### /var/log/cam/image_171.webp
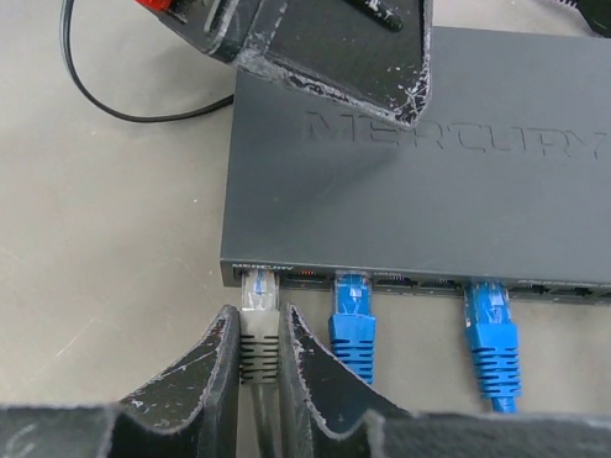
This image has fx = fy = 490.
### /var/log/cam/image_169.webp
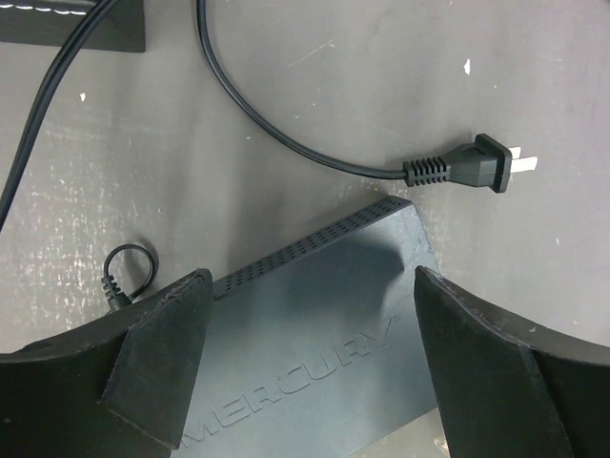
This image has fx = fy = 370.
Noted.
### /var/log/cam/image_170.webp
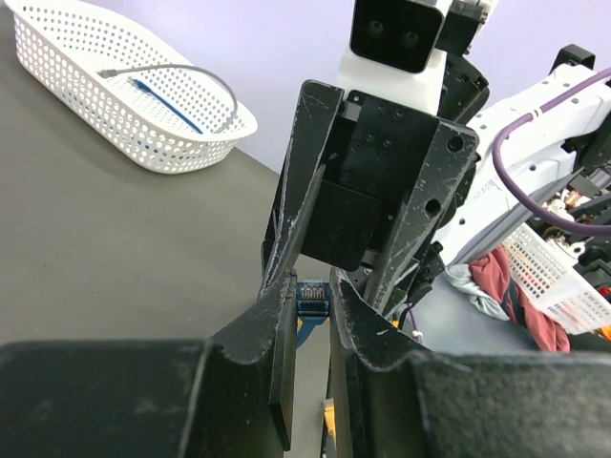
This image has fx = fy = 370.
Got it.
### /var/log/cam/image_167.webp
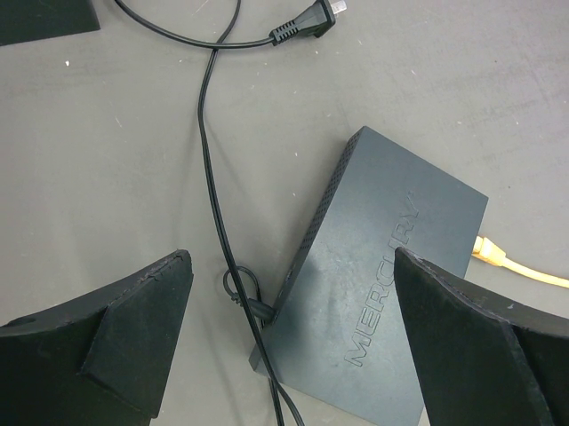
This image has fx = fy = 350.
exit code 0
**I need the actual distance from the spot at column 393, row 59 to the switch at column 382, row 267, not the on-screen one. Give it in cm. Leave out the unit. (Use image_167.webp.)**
16.3

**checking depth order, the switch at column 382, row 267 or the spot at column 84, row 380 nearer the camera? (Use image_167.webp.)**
spot at column 84, row 380

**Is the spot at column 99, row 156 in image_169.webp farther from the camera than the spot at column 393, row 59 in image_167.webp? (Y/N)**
N

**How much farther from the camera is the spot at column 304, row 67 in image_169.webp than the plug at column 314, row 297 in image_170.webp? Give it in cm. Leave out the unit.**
2.9

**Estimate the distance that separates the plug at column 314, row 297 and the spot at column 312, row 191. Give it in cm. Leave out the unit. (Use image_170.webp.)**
7.0

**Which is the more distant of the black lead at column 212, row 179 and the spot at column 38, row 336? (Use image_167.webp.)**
black lead at column 212, row 179

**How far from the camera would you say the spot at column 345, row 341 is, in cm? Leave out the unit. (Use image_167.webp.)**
19.1

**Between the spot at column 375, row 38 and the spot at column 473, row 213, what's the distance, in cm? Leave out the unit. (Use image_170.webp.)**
30.7

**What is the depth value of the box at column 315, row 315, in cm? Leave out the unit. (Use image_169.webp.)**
15.5

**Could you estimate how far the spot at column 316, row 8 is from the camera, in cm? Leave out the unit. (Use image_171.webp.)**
10.7

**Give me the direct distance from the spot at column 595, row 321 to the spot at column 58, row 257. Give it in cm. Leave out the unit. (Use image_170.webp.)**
92.1

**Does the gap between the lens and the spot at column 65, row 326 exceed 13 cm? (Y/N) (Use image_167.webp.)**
N

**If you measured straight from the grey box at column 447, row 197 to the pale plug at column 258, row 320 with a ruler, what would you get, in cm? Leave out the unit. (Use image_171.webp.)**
7.0

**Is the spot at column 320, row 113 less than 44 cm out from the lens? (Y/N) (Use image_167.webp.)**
Y

